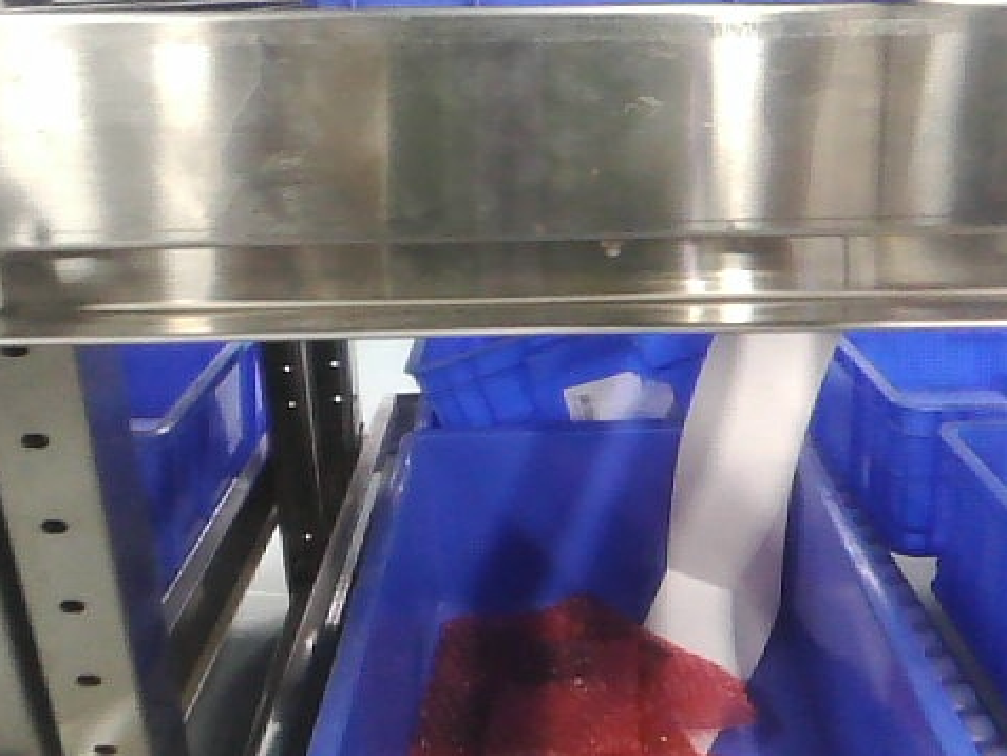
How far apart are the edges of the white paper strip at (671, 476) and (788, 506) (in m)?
0.104
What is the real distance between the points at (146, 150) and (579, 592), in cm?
73.5
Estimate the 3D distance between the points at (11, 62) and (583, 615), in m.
0.766
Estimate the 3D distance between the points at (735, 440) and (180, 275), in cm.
63.0
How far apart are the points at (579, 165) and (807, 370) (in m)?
0.623
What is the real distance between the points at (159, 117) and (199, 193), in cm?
2.4
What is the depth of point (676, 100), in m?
0.302
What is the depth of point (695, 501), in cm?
90.5
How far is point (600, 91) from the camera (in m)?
0.302
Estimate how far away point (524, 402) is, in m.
0.966
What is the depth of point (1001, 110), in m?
0.306
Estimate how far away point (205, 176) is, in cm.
30.6
